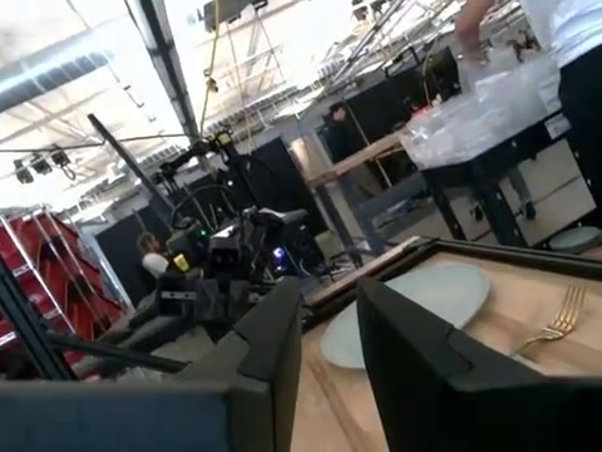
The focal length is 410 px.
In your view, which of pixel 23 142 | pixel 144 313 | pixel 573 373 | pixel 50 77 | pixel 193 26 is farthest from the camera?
pixel 23 142

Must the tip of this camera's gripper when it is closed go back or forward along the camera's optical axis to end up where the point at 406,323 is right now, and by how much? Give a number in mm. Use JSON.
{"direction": "back", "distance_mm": 32}

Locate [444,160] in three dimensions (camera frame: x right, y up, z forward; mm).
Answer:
(580, 267, 1660)

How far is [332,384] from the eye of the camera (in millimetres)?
546

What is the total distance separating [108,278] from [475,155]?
3066mm

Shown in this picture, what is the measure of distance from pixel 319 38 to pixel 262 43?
0.589m

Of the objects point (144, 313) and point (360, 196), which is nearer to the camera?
point (144, 313)

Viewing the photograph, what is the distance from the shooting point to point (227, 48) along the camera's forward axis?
4.089m

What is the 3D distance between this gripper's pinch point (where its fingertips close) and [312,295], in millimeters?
824

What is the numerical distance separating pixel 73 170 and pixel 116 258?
1138 mm

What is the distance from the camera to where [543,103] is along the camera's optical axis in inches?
59.12

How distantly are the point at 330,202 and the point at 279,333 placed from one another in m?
3.289

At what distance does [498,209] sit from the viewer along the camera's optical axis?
1545mm

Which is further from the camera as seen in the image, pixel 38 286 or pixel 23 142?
pixel 23 142

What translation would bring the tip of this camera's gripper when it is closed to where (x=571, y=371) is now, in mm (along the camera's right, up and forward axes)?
(233, -110, 255)

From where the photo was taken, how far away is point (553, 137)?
5.002ft

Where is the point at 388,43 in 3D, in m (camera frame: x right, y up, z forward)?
(0.918, 1.928, 4.312)

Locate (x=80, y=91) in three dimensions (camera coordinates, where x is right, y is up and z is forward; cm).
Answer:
(-203.1, 124.4, 369.7)

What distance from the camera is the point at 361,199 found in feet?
9.346

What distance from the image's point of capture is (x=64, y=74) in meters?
2.910

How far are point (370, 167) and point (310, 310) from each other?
7.269 ft

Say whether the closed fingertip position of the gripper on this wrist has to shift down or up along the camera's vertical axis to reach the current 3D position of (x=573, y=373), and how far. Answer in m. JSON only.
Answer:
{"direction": "down", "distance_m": 0.112}

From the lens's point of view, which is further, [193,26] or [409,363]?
[193,26]

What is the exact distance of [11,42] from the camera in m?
2.816

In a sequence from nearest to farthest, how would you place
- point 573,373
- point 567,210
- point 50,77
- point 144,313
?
point 573,373 < point 144,313 < point 567,210 < point 50,77

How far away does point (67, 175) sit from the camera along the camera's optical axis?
3.890m

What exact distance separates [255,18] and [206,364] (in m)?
4.503
